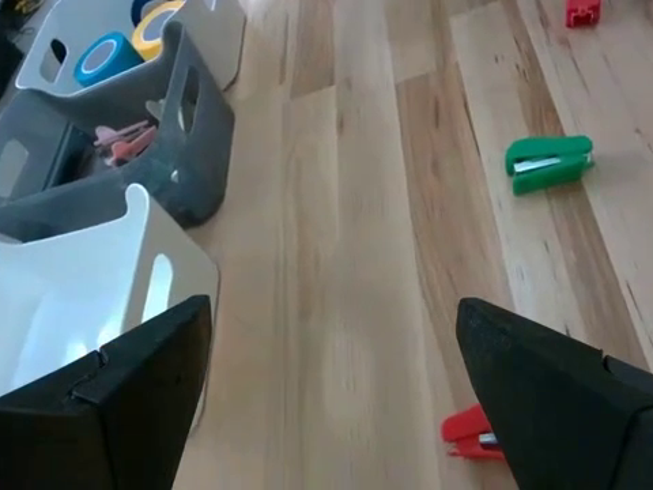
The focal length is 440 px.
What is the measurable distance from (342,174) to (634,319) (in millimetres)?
175

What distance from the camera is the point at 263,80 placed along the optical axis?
37.4cm

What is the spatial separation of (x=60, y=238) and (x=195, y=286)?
4.37 inches

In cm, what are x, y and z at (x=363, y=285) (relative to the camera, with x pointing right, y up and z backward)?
(2.1, -2.3, -25.1)

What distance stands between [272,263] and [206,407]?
0.095 m

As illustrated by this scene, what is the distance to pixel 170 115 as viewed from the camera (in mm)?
273

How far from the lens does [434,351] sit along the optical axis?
0.220 metres

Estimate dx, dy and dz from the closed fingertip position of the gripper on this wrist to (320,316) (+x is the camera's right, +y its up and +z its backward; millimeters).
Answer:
(-7, -21, -142)

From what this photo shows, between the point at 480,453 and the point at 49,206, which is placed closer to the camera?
the point at 480,453

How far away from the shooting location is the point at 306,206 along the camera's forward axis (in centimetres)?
29.3

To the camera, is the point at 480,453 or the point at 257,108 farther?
the point at 257,108

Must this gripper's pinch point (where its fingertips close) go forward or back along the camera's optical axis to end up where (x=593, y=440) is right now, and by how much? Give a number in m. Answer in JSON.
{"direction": "back", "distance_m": 0.043}

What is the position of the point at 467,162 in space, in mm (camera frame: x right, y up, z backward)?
(81, 48, -262)

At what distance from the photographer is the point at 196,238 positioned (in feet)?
1.046

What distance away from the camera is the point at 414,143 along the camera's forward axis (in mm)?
283

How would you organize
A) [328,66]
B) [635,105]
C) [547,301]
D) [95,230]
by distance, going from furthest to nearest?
[328,66]
[95,230]
[635,105]
[547,301]

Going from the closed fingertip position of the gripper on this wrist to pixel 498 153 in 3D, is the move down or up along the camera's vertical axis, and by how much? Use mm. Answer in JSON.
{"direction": "up", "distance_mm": 72}

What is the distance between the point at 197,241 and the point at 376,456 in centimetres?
19.0

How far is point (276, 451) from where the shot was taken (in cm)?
22.5

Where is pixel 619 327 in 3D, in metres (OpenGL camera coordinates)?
(0.126, -0.035, -0.196)

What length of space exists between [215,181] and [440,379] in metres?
0.202

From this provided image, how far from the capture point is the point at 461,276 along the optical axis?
232 mm

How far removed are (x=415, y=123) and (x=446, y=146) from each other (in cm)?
3.0

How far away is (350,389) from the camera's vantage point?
0.742 ft

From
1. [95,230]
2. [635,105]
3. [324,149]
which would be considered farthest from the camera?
[324,149]

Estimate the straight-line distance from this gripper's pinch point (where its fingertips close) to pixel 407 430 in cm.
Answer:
12.3

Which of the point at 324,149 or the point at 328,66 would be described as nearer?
the point at 324,149
